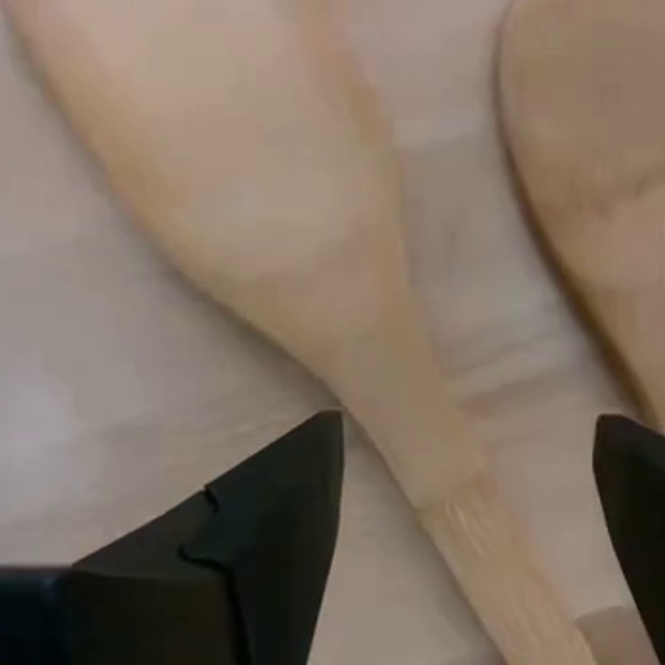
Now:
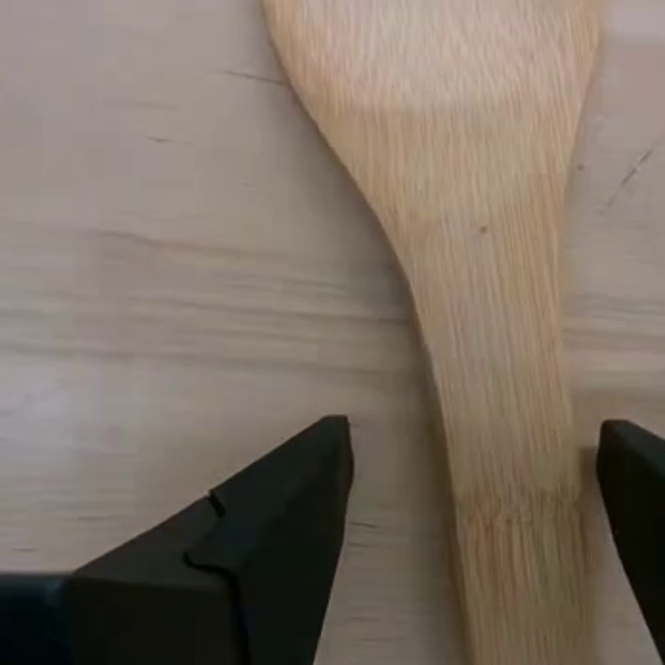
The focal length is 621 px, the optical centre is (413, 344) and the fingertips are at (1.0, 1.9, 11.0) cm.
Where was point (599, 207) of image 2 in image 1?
[438, 283]
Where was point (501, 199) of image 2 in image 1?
[371, 307]
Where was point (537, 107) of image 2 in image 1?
[372, 233]
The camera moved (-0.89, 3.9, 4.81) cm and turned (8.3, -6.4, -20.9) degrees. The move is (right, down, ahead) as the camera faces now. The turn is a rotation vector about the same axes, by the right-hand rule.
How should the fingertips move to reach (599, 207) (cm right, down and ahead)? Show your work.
Same point in image 1: (438, 283)
Lens distortion: small
Without the rotation = (438, 283) rotated by (-8.3, 6.4, 20.9) degrees = (511, 397)
Disparity in y = 397 - 207 = 190 px
Pixels from centre = 397 - 344 = 53 px
Depth = (focal length * move down - pixels from centre * move ahead) / disparity = (621 * 3.9 - 53 * 4.81) / 190 = (2421.9 - 254.93) / 190 = 2166.97 / 190 = 11.4 cm
Right of the camera = (x - centre x) * depth / focal length = (599 - 413) * 11.4 / 621 = 3.4 cm
Down from the camera = (y - centre y) * depth / focal length = (207 - 344) * 11.4 / 621 = -2.5 cm
Offset = (right, down, depth) - fingertips = (3.4, -2.5, 11.4) - (1.0, 1.9, 11.0) = (2.4, -4.4, 0.4) cm
Would closing now pinch that exact spot? no
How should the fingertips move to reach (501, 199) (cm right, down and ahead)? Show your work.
Same point in image 1: (371, 307)
Lens distortion: small
Without the rotation = (371, 307) rotated by (-8.3, 6.4, 20.9) degrees = (439, 395)
Disparity in y = 395 - 199 = 196 px
Pixels from centre = 395 - 344 = 51 px
Depth = (focal length * move down - pixels from centre * move ahead) / disparity = (621 * 3.9 - 51 * 4.81) / 196 = (2421.9 - 245.31) / 196 = 2176.59 / 196 = 11.1 cm
Right of the camera = (x - centre x) * depth / focal length = (501 - 413) * 11.1 / 621 = 1.6 cm
Down from the camera = (y - centre y) * depth / focal length = (199 - 344) * 11.1 / 621 = -2.6 cm
Offset = (right, down, depth) - fingertips = (1.6, -2.6, 11.1) - (1.0, 1.9, 11.0) = (0.6, -4.5, 0.1) cm
Would closing now pinch that exact spot? no
